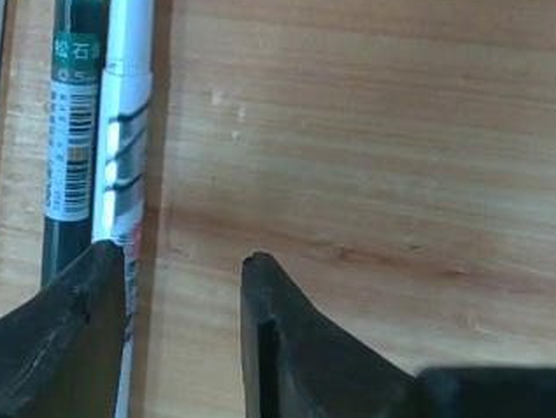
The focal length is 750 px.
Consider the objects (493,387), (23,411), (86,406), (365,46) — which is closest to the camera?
(493,387)

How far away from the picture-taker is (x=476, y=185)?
0.152 metres

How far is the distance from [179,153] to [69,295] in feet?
0.178

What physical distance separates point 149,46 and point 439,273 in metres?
0.075

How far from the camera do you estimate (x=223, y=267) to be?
0.166 meters

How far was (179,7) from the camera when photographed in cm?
14.7

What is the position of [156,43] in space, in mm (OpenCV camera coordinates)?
(-25, -34, 150)

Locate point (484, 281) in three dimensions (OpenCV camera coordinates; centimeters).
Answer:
(4.2, 1.5, 15.9)

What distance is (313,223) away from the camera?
15.9cm

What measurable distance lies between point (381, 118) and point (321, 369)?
0.074 m

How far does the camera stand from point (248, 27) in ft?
0.480

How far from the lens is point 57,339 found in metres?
0.094

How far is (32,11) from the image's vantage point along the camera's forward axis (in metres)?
0.151

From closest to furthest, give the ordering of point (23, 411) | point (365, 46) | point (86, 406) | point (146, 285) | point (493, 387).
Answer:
1. point (493, 387)
2. point (23, 411)
3. point (86, 406)
4. point (365, 46)
5. point (146, 285)

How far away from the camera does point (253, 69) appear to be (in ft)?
0.489

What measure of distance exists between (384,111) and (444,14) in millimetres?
21

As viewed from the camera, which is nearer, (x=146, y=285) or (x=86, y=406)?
(x=86, y=406)

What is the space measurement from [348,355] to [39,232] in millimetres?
101

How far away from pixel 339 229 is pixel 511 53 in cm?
4.8

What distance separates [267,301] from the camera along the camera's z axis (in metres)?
0.110

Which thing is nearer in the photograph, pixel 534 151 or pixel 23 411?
pixel 23 411

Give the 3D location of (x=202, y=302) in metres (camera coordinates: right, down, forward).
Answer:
(-0.017, 0.021, 0.170)

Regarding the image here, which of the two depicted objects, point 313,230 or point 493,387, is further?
point 313,230
